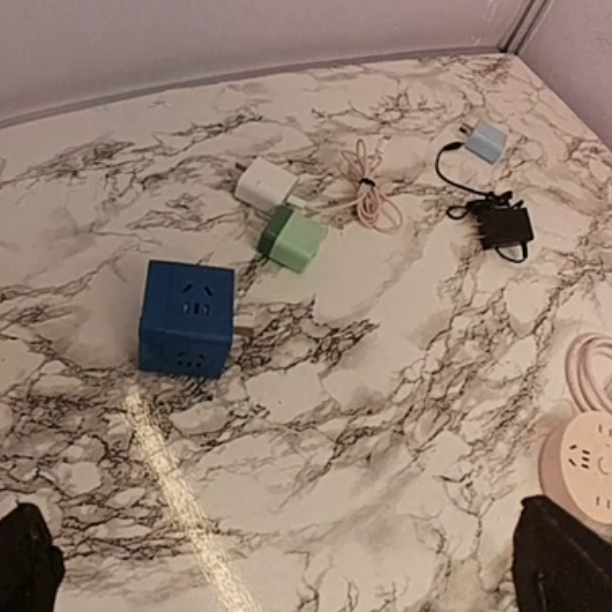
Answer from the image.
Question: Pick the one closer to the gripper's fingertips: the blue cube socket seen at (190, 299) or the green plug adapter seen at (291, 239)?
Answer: the blue cube socket

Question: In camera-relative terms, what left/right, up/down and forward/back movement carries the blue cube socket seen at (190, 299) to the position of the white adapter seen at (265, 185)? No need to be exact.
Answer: 0.05 m right, 0.09 m up, 0.12 m forward

